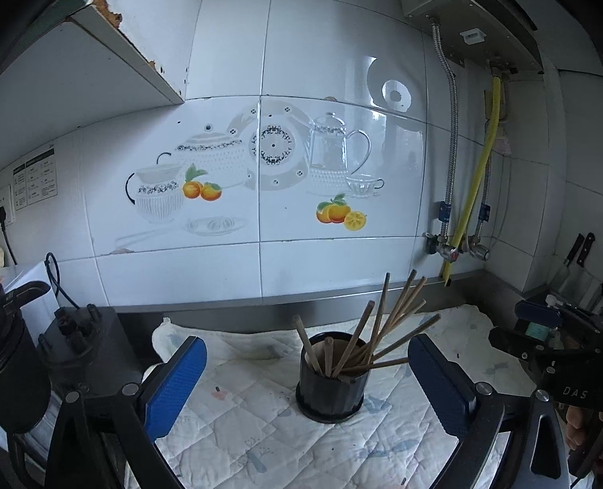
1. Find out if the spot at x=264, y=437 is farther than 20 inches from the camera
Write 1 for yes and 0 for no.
0
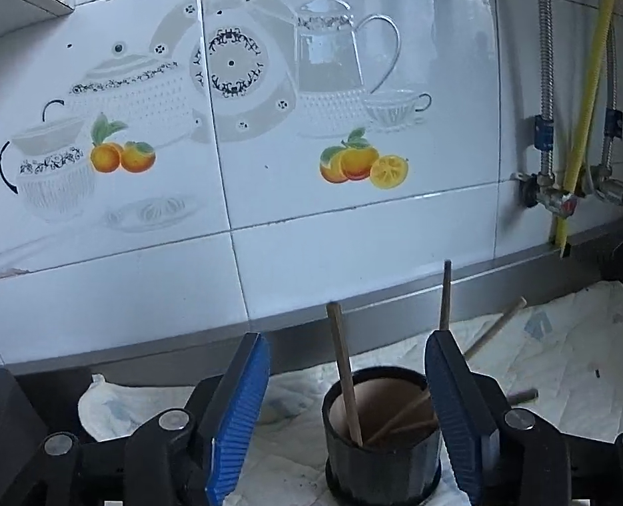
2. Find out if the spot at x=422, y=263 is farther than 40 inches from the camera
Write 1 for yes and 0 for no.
0
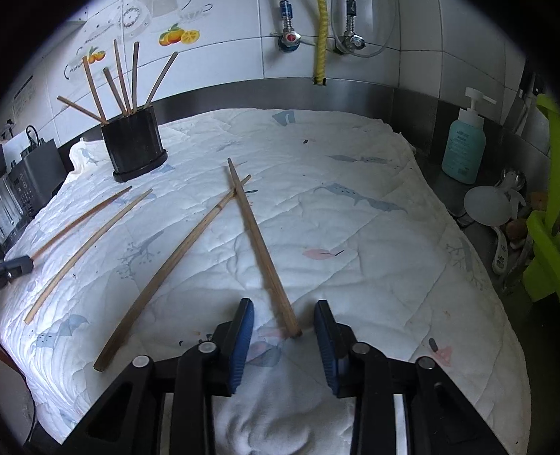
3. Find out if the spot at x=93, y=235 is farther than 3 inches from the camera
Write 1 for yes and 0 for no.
1
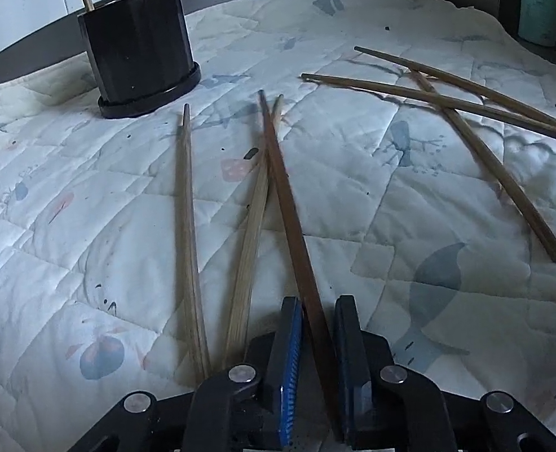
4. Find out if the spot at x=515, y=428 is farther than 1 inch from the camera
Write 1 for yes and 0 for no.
1
